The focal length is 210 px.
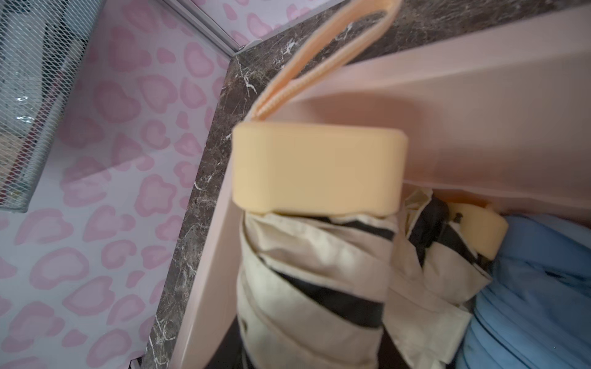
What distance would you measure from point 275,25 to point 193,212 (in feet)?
1.327

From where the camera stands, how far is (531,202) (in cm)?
11.3

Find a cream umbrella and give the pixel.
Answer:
[312, 288]

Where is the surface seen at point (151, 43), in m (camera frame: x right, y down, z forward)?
(-0.290, -0.271, 0.421)

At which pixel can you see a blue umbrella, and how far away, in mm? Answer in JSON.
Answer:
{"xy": [528, 288], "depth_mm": 107}

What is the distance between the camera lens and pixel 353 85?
79mm

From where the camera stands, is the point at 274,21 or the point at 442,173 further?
the point at 274,21

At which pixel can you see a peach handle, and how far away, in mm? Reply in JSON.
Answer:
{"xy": [320, 166], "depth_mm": 55}

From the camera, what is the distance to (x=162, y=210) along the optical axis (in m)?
0.474

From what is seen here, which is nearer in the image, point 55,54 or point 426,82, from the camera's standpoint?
point 426,82

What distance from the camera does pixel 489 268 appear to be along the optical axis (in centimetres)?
12.2

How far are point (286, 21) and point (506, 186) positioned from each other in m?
0.432

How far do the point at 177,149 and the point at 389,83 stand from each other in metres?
0.510

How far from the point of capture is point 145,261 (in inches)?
18.28

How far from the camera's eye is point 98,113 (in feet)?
1.248

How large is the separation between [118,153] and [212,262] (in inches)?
17.14

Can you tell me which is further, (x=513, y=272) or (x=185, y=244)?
(x=185, y=244)

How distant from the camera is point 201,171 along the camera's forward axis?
1.537ft

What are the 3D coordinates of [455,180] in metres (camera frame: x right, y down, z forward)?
(0.096, -0.003, 0.122)

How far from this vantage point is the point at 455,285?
113 millimetres
